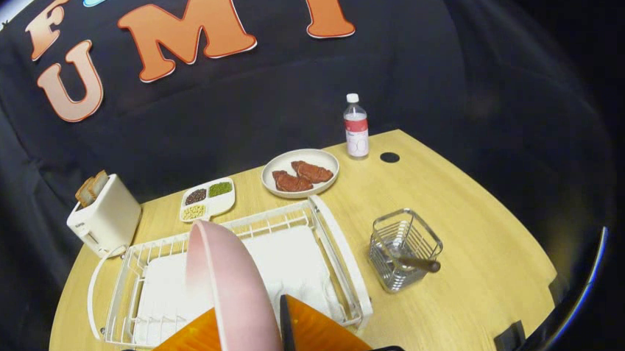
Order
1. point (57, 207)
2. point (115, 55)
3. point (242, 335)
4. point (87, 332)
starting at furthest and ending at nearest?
1. point (57, 207)
2. point (115, 55)
3. point (87, 332)
4. point (242, 335)

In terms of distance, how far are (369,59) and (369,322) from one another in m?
0.741

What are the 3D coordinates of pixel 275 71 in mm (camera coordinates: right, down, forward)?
(-85, -334, 606)

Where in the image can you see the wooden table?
(465, 308)

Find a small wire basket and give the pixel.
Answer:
[405, 251]

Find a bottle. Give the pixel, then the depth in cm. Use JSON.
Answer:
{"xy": [355, 126], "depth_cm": 57.9}

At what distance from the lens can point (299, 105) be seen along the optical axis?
68.0 cm

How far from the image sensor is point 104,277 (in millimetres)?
339

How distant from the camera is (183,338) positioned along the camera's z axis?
6.7 centimetres

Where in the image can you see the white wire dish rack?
(340, 256)

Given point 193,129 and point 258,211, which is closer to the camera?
point 258,211

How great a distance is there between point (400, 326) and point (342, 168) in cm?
45.3

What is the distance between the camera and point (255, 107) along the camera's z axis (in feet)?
2.134

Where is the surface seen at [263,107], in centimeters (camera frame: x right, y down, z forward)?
(-13.2, -22.4, 65.6)

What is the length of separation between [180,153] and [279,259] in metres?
0.512

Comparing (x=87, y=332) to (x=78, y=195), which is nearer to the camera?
(x=87, y=332)

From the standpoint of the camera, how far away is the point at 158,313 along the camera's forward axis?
26.9cm

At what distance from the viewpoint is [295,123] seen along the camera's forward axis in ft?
2.320

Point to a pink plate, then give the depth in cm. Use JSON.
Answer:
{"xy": [233, 308], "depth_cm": 7.5}

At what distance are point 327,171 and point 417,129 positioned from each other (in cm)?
46.0

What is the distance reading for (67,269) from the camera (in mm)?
476

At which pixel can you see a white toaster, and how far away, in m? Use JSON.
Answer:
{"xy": [104, 217], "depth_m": 0.372}

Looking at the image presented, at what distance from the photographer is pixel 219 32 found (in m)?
0.496
